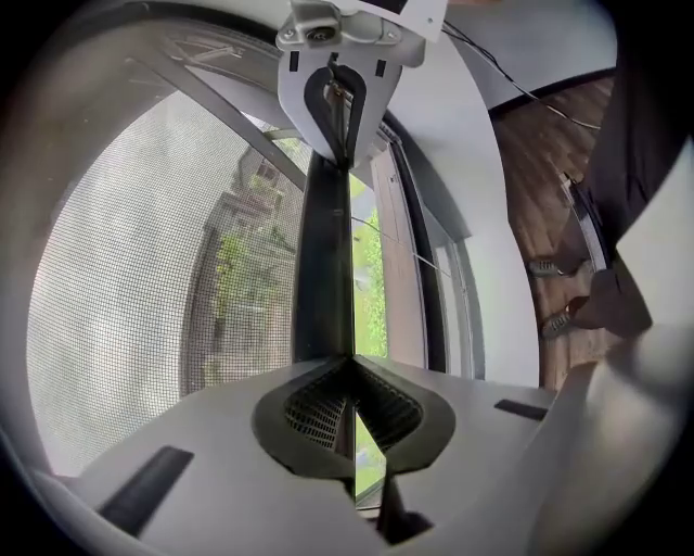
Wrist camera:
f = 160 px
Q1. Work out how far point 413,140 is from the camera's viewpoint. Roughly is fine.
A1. About 396 mm.

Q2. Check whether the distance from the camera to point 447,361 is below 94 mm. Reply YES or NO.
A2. NO.

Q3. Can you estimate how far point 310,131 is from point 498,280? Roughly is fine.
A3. About 1101 mm.

